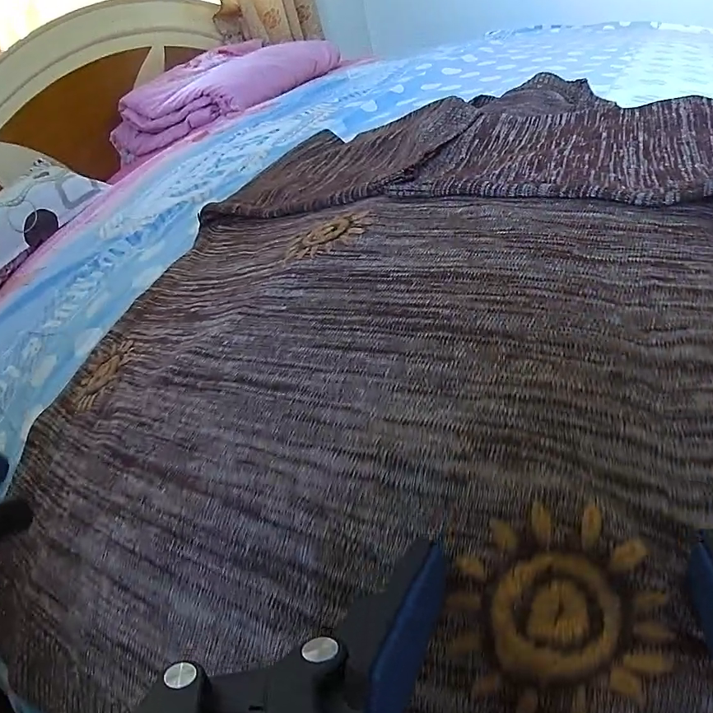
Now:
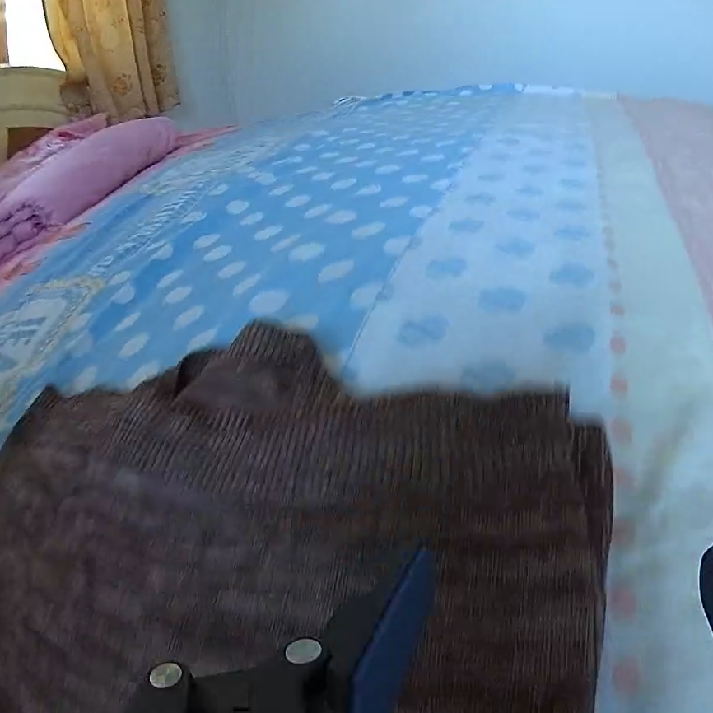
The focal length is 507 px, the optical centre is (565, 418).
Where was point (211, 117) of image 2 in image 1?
[350, 56]
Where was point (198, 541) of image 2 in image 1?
[518, 146]
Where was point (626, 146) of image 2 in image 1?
out of view
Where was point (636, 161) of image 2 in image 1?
out of view
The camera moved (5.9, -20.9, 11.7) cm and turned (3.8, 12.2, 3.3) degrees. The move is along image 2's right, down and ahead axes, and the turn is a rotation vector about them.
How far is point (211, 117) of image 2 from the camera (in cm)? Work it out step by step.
Same point in image 1: (350, 56)
Lens distortion: too large to triangulate
Depth ≈ 142.7 cm
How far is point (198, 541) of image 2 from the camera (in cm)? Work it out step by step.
Same point in image 1: (518, 146)
Lens distortion: too large to triangulate
Depth ≈ 17.6 cm
